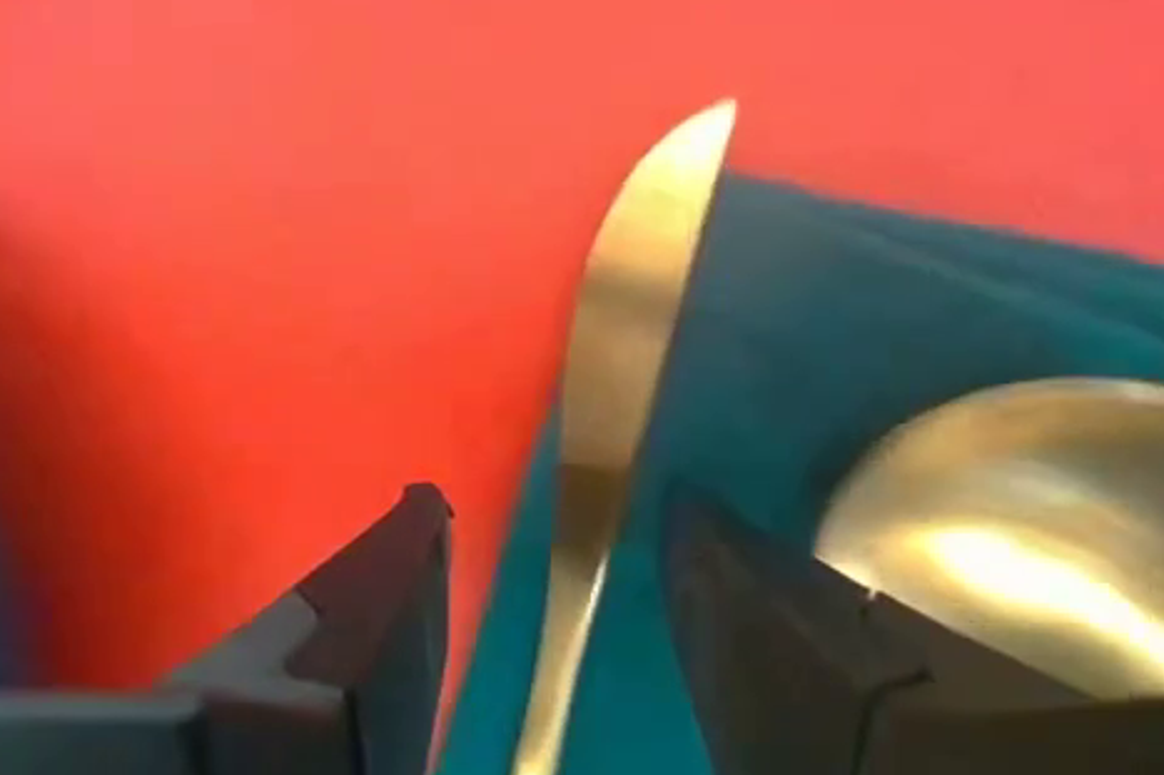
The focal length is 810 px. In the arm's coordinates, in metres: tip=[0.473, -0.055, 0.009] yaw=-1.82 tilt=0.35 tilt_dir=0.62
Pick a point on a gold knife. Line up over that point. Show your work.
Gold knife: pixel (604, 394)
Going straight down, the gripper lands at: (572, 525)
Gap right in the picture: about 0.004 m
Gap up in the picture: about 0.017 m
Picture right, in the arm's axes = (cos(yaw), sin(yaw)) = (cos(-1.82), sin(-1.82)) = (-0.247, -0.969)
Picture up, in the arm's axes = (-sin(yaw), cos(yaw)) = (0.969, -0.247)
Move = gap right * picture right + gap up * picture up = 0.004 * (-0.247, -0.969) + 0.017 * (0.969, -0.247) = (0.015, -0.008) m
New position = tip + move = (0.473, -0.055) + (0.015, -0.008) = (0.488, -0.063) m
Length of the move = sqrt(0.015^2 + (-0.008)^2) = 0.017 m
Lined up already (within 0.02 m)? 0.017 < 0.02, so yes
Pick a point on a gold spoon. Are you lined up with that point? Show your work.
Gold spoon: pixel (1013, 532)
Going straight down, the gripper lands at: (572, 525)
Gap right in the picture: about 0.055 m
Gap up in the picture: about 0.003 m
Picture right, in the arm's axes = (cos(yaw), sin(yaw)) = (cos(-1.82), sin(-1.82)) = (-0.247, -0.969)
Picture up, in the arm's axes = (-sin(yaw), cos(yaw)) = (0.969, -0.247)
Move = gap right * picture right + gap up * picture up = 0.055 * (-0.247, -0.969) + 0.003 * (0.969, -0.247) = (-0.011, -0.054) m
New position = tip + move = (0.473, -0.055) + (-0.011, -0.054) = (0.462, -0.109) m
Length of the move = sqrt((-0.011)^2 + (-0.054)^2) = 0.055 m
Lined up (within 0.02 m)? 0.055 >= 0.02, so no
